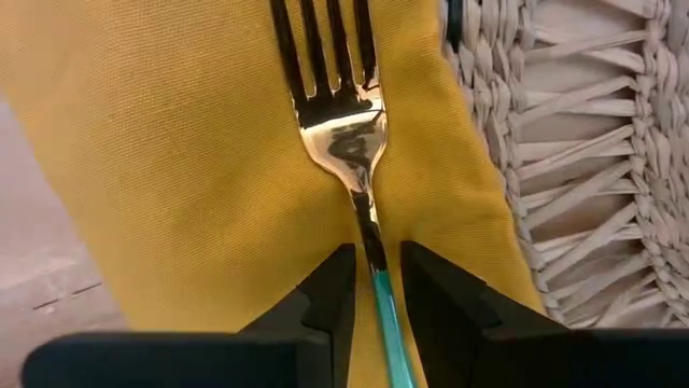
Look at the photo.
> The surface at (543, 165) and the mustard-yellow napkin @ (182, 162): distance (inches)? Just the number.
4.2
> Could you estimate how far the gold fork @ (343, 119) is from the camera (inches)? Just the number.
4.0
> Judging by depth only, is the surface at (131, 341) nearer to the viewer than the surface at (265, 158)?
yes
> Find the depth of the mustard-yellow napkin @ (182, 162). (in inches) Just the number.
4.0
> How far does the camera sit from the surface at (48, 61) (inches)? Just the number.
3.9
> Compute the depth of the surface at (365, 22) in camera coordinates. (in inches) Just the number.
3.8
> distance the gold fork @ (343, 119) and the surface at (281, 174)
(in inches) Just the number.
1.0
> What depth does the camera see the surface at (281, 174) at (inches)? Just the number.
4.1
